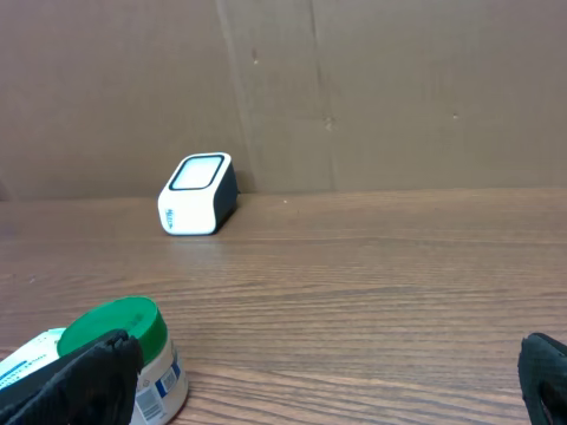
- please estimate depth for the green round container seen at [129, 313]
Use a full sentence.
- The photo places the green round container seen at [129, 313] at a depth of 27.7 centimeters.
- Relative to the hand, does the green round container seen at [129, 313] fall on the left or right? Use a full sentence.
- Horizontally, the green round container seen at [129, 313] is offset from the gripper to the left.
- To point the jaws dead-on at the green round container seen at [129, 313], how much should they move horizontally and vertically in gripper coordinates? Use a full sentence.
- The sideways and vertical offset from the gripper's axis to the green round container seen at [129, 313] is 15.2 centimeters to the left and 11.2 centimeters down.
